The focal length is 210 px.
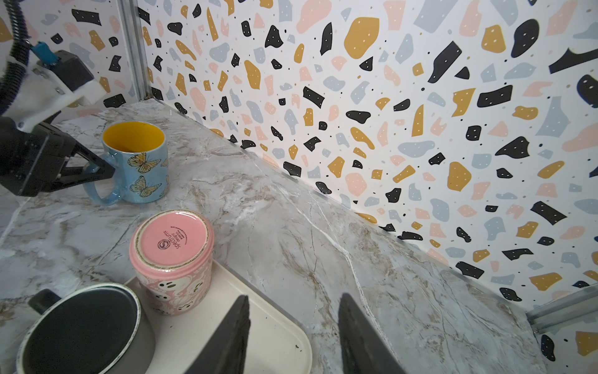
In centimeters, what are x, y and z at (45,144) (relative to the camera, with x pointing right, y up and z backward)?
(-25.2, 3.8, -21.1)

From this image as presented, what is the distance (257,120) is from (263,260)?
1.145 ft

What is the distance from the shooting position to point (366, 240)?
48.9cm

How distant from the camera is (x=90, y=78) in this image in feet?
0.812

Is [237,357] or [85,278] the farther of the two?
[85,278]

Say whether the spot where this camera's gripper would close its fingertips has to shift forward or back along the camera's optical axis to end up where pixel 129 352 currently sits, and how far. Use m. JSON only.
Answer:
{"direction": "forward", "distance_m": 0.096}

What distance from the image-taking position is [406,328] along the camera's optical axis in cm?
37.1

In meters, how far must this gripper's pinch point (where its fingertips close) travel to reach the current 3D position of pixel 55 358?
0.224

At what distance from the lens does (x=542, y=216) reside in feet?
1.318

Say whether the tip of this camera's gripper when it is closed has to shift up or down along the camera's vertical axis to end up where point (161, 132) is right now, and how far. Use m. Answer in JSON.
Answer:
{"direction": "up", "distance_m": 0.136}

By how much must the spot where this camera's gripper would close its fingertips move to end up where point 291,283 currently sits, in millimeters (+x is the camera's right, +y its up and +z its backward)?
(-4, -112, -274)

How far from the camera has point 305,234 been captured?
0.451 metres

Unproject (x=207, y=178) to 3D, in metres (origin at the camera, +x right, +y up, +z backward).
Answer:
(-0.201, 0.014, -0.483)

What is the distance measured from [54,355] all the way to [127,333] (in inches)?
1.88

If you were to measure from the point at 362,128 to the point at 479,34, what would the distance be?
0.220 meters

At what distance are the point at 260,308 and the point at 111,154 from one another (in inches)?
12.28

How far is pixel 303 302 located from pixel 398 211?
32.3 cm

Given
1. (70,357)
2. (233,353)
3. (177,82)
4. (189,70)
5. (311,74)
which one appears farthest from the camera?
(177,82)

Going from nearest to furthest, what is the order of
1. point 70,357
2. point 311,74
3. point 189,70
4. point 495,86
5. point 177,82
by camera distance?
1. point 70,357
2. point 495,86
3. point 311,74
4. point 189,70
5. point 177,82

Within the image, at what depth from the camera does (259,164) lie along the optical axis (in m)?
0.573

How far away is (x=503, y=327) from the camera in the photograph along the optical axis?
16.90 inches

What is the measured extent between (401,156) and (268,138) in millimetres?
337

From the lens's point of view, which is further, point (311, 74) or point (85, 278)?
point (311, 74)

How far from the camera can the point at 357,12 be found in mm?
374

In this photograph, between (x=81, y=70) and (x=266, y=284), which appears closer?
(x=81, y=70)

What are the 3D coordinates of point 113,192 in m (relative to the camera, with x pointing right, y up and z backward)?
(-0.310, -0.012, -0.358)

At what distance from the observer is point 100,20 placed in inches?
20.24
